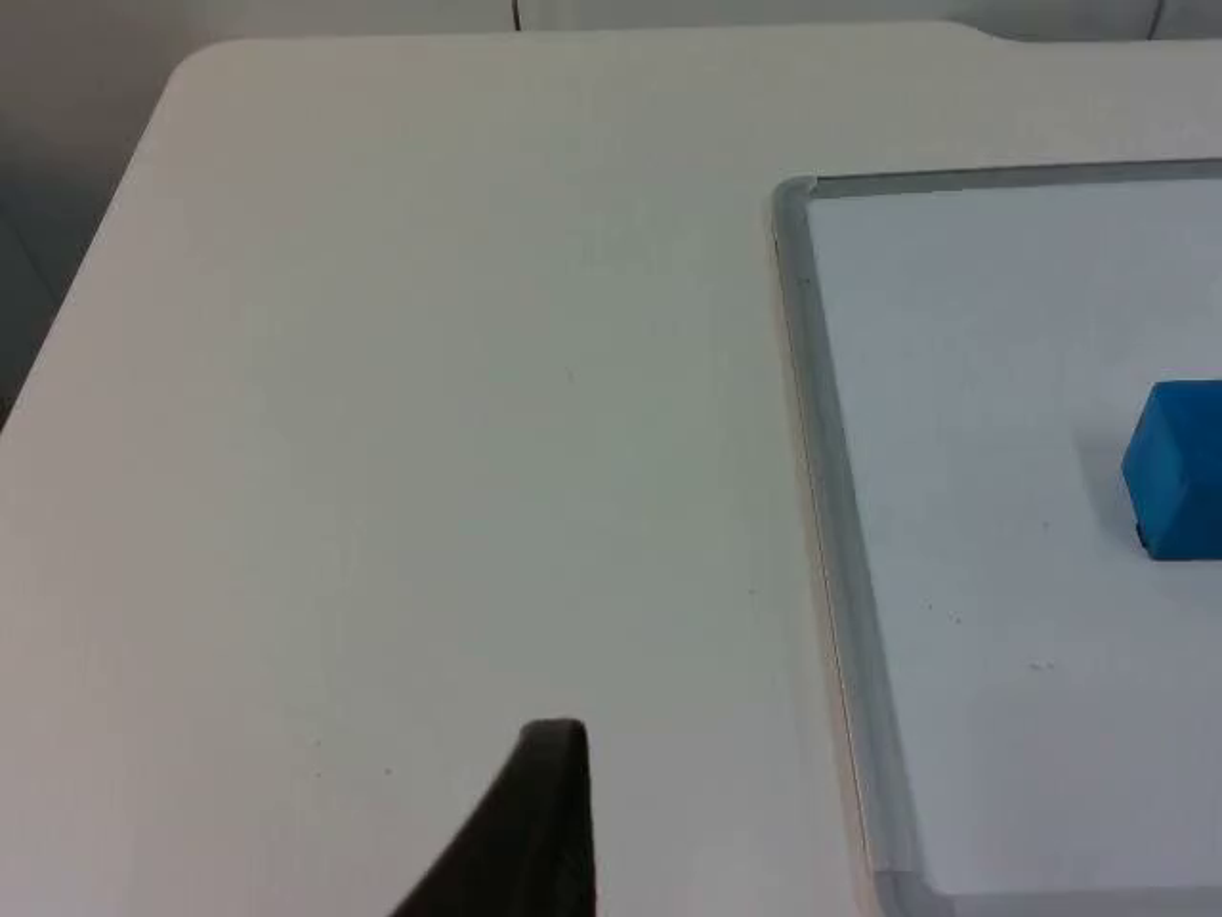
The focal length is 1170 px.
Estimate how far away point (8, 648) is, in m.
0.443
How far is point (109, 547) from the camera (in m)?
0.473
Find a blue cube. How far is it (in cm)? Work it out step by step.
Location: (1173, 469)
Endpoints: (1171, 381), (1171, 560)
Size in pixels = 560 - 381 = 179 px
Real size ≈ 6.7 cm
Distance = focal length · real size / size in pixels = 1170 · 6.7 / 179 = 43.8 cm
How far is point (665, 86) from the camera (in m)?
0.678
